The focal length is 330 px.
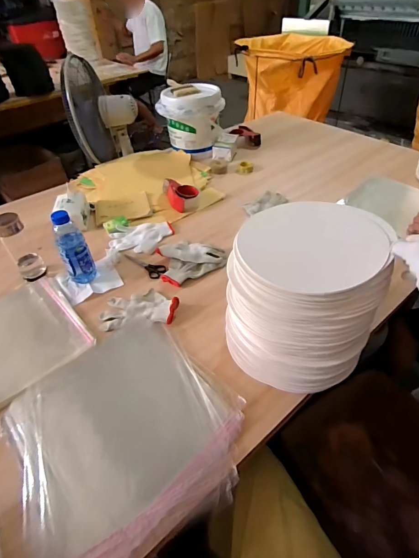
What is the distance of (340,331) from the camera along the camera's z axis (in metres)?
0.51

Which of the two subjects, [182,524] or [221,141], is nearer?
[182,524]

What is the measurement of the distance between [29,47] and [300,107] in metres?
1.84

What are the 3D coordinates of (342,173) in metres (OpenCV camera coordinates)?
(0.520, -0.413, 1.238)

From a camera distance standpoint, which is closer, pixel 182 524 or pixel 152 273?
pixel 182 524

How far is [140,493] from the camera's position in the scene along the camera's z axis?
536 mm

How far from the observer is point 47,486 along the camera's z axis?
1.820 ft

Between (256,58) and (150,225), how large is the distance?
68.99 inches

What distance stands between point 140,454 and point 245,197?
85.6 cm

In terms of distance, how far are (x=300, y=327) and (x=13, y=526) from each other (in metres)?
0.53

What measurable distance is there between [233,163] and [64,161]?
1.73 m

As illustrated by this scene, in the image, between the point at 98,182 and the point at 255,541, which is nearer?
the point at 255,541

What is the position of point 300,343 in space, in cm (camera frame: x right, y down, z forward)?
(15.0, 10.6, 54.0)

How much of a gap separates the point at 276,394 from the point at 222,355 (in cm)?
13.5

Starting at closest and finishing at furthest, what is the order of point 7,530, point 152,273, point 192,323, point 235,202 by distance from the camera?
point 7,530
point 192,323
point 152,273
point 235,202

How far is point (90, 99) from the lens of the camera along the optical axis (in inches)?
51.74

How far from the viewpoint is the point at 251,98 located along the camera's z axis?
2295 millimetres

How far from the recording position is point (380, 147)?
132.1cm

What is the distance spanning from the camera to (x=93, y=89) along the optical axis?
52.31 inches

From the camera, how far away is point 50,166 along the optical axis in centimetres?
203.7

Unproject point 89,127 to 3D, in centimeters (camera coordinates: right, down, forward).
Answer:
(-50.9, -64.5, 136.1)

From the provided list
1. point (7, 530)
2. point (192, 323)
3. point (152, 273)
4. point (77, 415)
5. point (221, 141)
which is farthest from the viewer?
point (221, 141)

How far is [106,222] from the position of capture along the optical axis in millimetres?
1026
